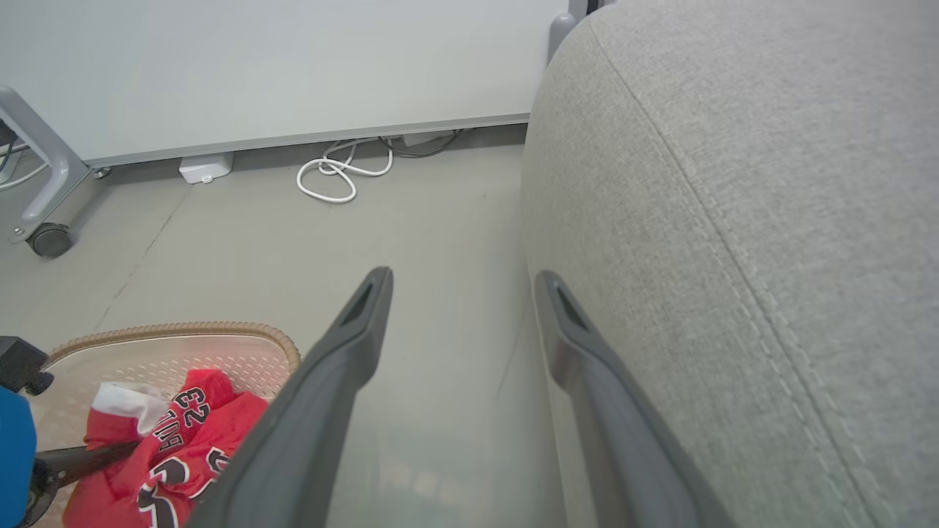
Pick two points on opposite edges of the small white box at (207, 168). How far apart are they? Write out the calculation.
Actual span ~ 9.9 cm
Edges: (180, 172), (231, 165)
Span in the image = sqrt((231 - 180)**2 + (172 - 165)**2) = 51 px
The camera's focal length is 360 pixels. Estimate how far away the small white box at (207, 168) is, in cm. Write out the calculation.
Depth = focal length * actual span / span in the image = 360 * 9.9 / 51 = 69.9 cm
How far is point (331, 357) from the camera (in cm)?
7.3
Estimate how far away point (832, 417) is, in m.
0.092
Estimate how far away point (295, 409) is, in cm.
6.2
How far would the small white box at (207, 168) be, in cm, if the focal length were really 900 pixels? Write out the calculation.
Depth = focal length * actual span / span in the image = 900 * 9.9 / 51 = 174.7 cm
